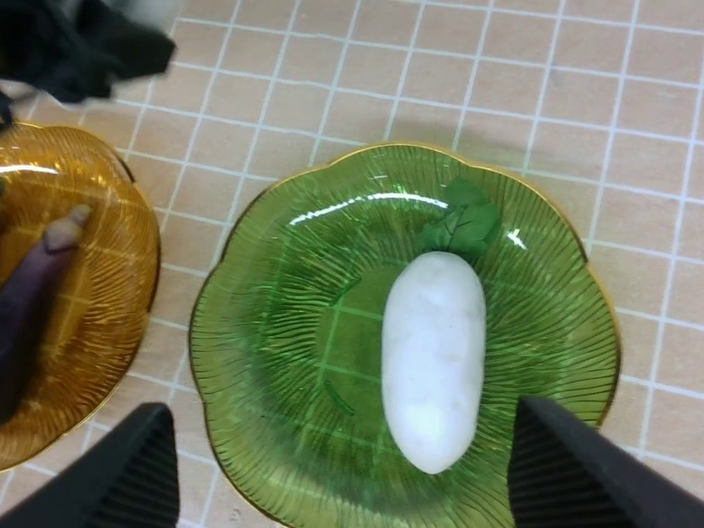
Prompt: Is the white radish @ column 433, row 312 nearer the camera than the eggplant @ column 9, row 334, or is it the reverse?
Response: white radish

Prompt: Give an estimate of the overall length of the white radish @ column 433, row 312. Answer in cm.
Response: 12.9

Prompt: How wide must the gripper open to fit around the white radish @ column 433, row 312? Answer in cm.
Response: 5.7

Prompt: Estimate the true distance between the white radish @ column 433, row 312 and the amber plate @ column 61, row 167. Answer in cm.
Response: 30.5

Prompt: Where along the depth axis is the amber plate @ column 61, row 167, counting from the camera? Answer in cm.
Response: 50.3

